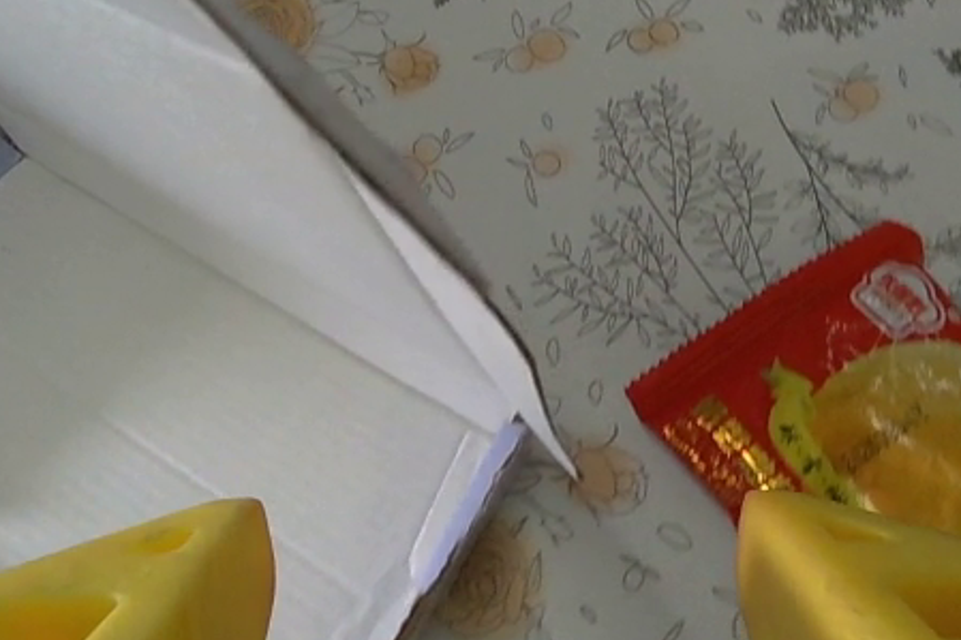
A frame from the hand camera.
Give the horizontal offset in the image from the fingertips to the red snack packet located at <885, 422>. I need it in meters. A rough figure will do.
0.09 to the right

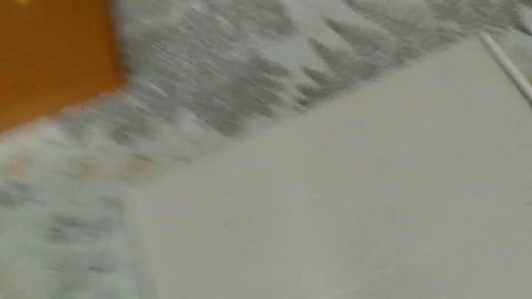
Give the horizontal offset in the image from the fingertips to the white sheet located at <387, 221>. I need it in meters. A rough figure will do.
0.04 to the right

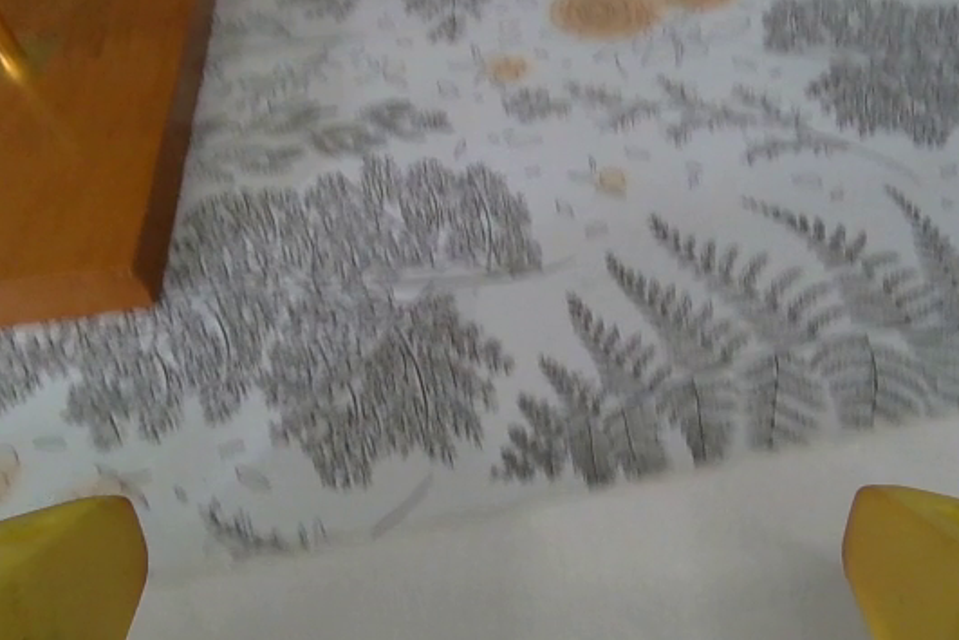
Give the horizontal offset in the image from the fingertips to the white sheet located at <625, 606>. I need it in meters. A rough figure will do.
0.03 to the right

